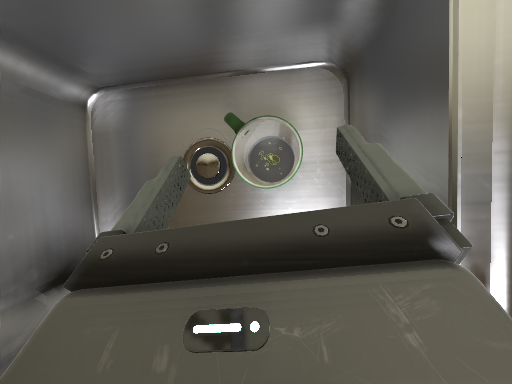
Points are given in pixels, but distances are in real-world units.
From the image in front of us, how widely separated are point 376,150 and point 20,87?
0.430 meters

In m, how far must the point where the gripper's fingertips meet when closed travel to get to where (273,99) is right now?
0.201

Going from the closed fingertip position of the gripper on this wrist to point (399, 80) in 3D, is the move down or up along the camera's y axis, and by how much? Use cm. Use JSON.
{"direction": "up", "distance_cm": 7.1}

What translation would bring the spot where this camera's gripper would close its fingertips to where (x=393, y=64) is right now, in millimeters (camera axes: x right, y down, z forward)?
(126, -90, 39)

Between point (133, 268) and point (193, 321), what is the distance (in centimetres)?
2.9

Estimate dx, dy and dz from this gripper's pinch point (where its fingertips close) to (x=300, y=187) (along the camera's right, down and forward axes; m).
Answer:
(0.068, 0.021, 0.165)

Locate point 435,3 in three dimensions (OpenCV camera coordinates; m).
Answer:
(0.123, -0.129, 0.140)

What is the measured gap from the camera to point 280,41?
0.850 ft

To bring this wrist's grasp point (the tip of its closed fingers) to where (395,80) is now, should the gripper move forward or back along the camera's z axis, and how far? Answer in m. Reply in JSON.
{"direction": "forward", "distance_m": 0.037}

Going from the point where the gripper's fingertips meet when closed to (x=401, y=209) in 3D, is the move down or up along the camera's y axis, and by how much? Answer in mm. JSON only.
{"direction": "down", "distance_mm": 33}

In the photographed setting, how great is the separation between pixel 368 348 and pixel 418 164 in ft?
0.569

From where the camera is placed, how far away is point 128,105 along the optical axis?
0.348 metres

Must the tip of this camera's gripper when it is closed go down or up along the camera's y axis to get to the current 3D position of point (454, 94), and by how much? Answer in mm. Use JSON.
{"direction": "up", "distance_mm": 34}

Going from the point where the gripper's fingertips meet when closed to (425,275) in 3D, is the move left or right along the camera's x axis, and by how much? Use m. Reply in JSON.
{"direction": "right", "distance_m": 0.036}

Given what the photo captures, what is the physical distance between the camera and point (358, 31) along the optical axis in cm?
22.9

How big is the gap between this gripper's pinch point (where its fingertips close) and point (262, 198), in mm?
179

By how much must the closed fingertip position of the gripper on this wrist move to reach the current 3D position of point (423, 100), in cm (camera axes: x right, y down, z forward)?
(12.6, -4.1, 0.5)

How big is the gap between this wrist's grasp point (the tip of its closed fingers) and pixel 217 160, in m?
0.190

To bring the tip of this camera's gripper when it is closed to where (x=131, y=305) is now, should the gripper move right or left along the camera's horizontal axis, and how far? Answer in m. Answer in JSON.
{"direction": "left", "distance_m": 0.033}

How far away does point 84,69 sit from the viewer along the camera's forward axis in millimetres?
302
